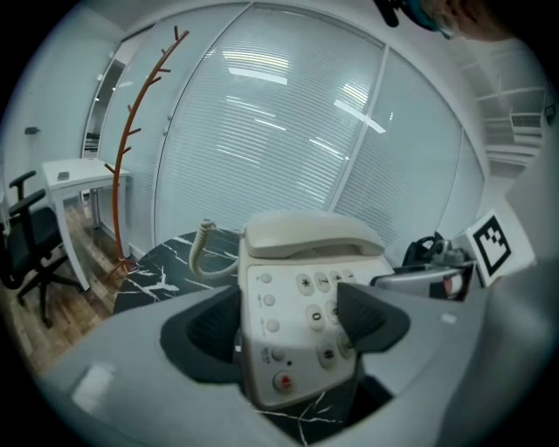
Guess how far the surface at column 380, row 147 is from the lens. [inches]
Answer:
25.3 in
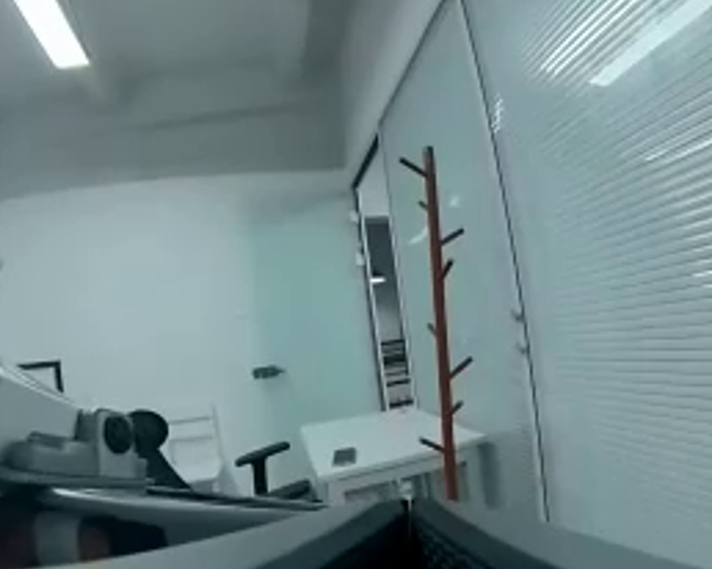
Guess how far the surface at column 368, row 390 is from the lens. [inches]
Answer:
127.8 in
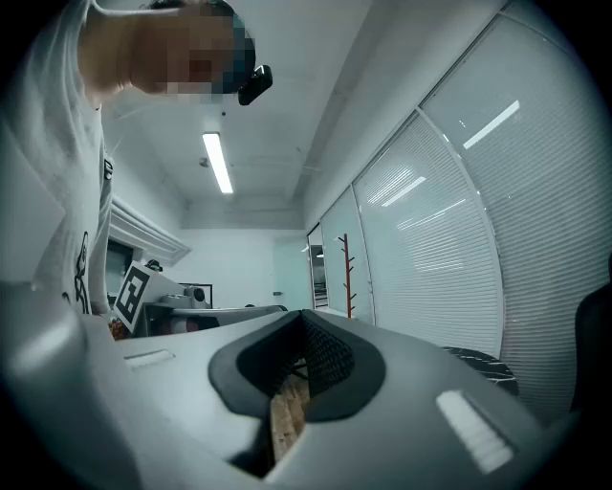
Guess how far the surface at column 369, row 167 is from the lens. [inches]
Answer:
57.2 in
